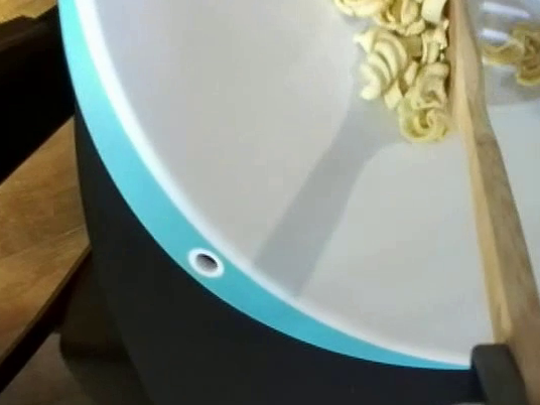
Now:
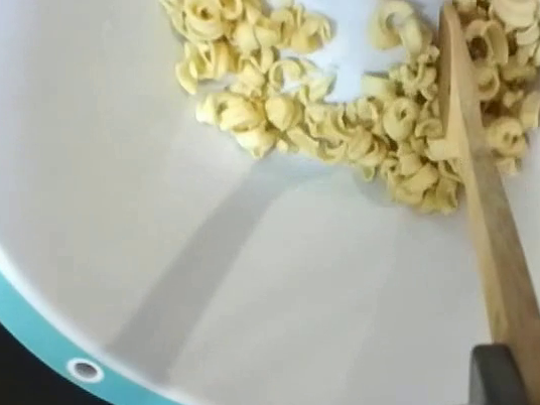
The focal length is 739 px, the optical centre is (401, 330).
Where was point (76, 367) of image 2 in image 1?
[197, 258]
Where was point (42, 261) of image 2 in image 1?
[179, 138]
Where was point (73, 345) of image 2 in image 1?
[201, 232]
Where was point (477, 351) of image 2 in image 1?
on the gripper
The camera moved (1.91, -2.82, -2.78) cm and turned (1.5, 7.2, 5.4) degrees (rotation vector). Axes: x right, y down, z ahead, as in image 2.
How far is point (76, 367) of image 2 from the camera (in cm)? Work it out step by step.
Match in image 1: (197, 258)
Lens distortion: small
Without the rotation = (197, 258) rotated by (-1.5, -7.2, -5.4) degrees = (88, 300)
Shift in y = 300 - 367 = -67 px
Pixels from centre = 300 - 330 = -30 px
Depth = (focal length * move down - pixels from centre * move ahead) / shift = (739 * (-2.82) - (-30) * (-2.78)) / (-67) = (-2083.98 - 83.4) / (-67) = -2167.38 / (-67) = 32.3 cm
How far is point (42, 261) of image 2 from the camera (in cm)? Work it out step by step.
Match in image 1: (179, 138)
Lens distortion: small
Without the rotation = (179, 138) rotated by (-1.5, -7.2, -5.4) degrees = (58, 177)
Shift in y = 177 - 261 = -84 px
Pixels from centre = 177 - 330 = -153 px
Depth = (focal length * move down - pixels from centre * move ahead) / shift = (739 * (-2.82) - (-153) * (-2.78)) / (-84) = (-2083.98 - 425.34) / (-84) = -2509.32 / (-84) = 29.9 cm
